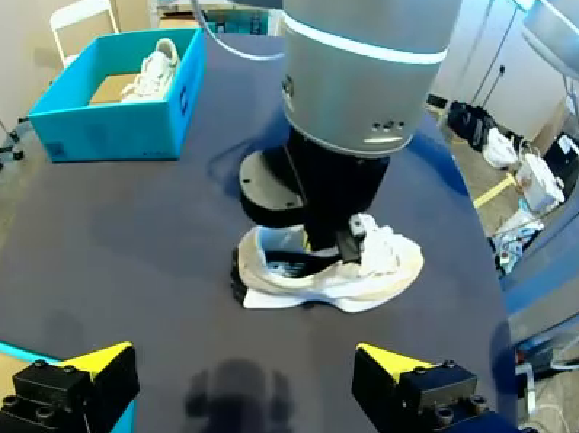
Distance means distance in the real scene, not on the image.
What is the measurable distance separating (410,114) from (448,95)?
265.1 cm

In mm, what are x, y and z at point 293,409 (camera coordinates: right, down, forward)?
(12, 250, 346)

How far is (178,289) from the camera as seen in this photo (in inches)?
16.41

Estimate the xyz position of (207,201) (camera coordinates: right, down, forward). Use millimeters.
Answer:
(-140, -27, 514)

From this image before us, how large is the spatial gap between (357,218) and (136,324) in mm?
329

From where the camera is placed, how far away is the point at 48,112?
41.1cm

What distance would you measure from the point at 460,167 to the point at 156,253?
2128mm

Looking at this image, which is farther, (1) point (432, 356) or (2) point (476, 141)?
(2) point (476, 141)

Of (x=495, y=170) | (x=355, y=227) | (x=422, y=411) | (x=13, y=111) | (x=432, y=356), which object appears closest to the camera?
(x=422, y=411)

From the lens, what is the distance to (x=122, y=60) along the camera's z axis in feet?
2.25

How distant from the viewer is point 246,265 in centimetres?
36.3

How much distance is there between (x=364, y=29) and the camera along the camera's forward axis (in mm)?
117

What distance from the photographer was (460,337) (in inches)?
17.10

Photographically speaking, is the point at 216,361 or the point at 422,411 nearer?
the point at 422,411

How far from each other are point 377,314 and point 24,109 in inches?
102.55

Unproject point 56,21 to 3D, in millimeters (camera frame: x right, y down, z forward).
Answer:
(-1493, -1378, 1302)

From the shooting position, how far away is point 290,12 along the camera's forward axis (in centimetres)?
13.6

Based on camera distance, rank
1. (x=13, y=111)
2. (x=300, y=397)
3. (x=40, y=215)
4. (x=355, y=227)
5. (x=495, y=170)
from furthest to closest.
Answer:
(x=495, y=170) → (x=13, y=111) → (x=40, y=215) → (x=300, y=397) → (x=355, y=227)

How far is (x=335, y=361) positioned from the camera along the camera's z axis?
0.39m

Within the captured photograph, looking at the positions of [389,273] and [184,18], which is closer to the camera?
[389,273]

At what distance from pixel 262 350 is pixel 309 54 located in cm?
36.2

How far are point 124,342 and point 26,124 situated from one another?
2.36 meters

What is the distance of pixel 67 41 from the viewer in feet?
5.73
